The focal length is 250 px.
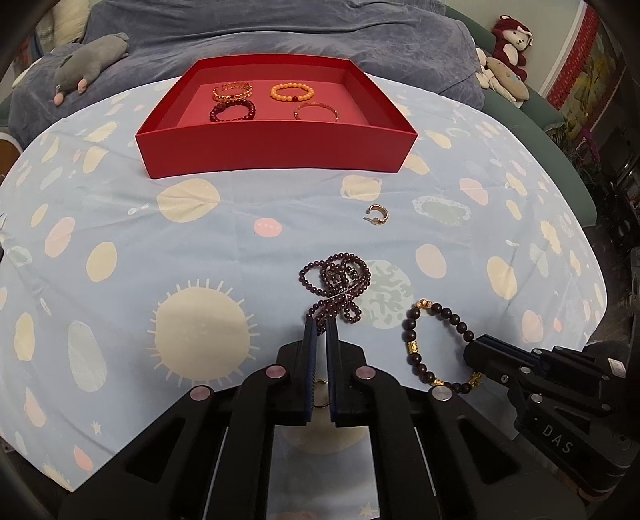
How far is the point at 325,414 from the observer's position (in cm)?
11.6

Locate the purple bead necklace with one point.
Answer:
(338, 286)

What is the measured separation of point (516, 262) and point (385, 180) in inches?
6.58

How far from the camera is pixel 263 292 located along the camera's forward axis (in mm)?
146

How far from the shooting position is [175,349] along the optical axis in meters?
0.118

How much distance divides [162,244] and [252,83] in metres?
0.296

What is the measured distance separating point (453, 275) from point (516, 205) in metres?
0.206

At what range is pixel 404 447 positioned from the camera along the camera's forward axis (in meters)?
0.045

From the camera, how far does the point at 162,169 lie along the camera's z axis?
168mm

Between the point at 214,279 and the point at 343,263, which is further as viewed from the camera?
the point at 343,263

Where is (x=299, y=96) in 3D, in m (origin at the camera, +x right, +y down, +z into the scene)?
(-0.029, -0.225, 0.284)

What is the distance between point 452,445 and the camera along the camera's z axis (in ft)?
0.135

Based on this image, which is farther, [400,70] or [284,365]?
[400,70]

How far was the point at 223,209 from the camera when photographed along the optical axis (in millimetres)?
170

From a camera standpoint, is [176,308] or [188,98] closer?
[176,308]

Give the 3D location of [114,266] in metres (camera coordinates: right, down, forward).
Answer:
(-0.149, 0.004, 0.132)

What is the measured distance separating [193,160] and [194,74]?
20.8cm

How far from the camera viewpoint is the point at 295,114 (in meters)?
0.251
